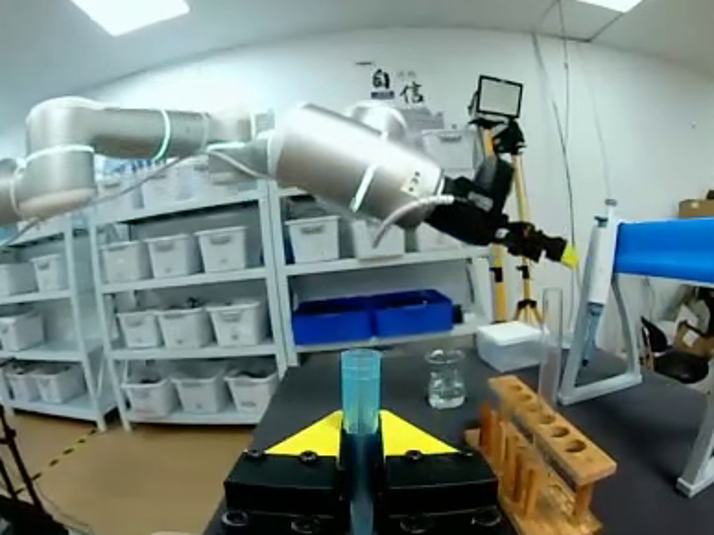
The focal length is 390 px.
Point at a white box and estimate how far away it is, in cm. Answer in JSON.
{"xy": [312, 235], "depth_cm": 205.8}
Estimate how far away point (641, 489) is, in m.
0.27
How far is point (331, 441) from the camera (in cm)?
10.6
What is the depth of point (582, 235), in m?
2.56
